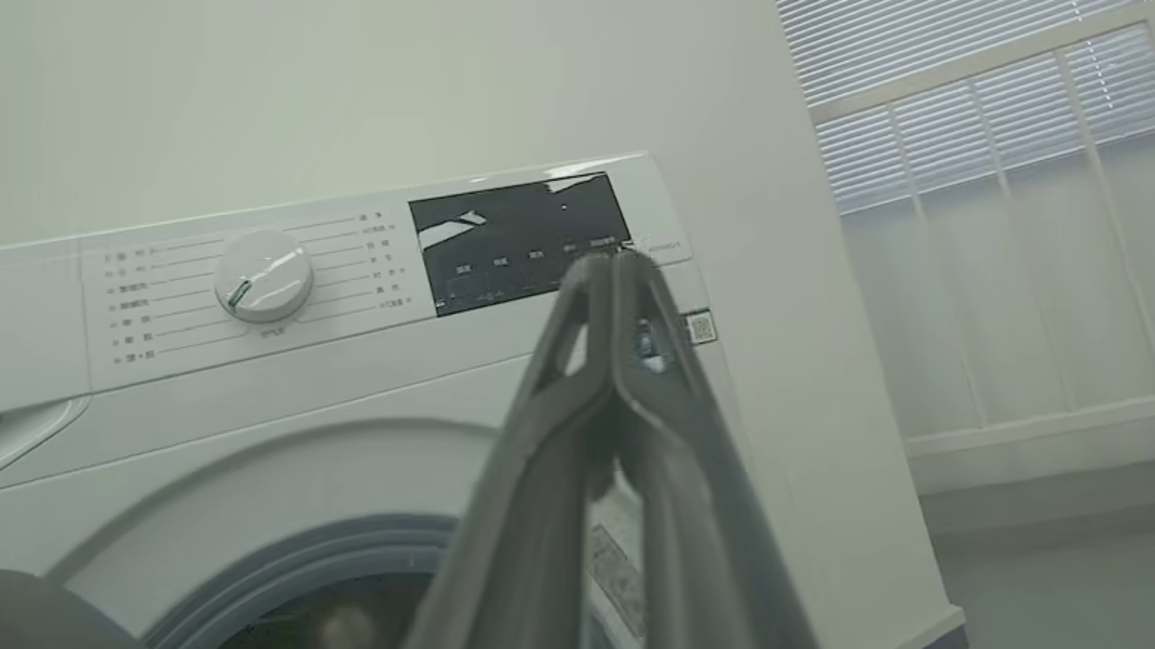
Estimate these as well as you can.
Input: Camera distance of the dial? A rough figure will do.
Output: 44 cm
Input: For a 3 cm opening, is the dial narrow enough?
Output: No
